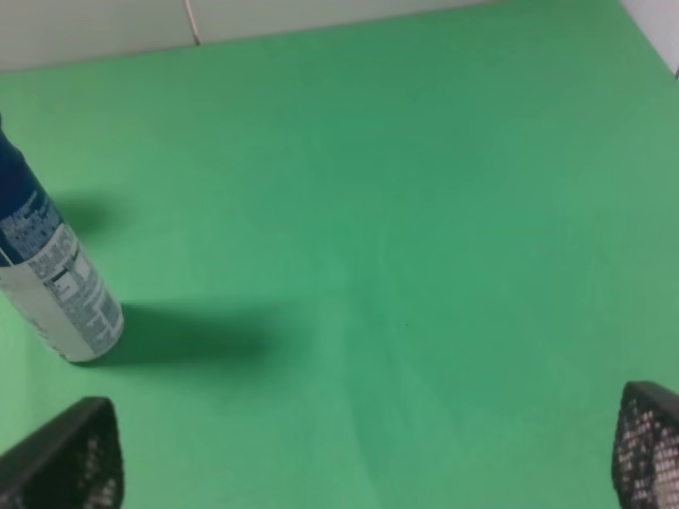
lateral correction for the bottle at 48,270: left
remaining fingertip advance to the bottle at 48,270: 22.1 cm
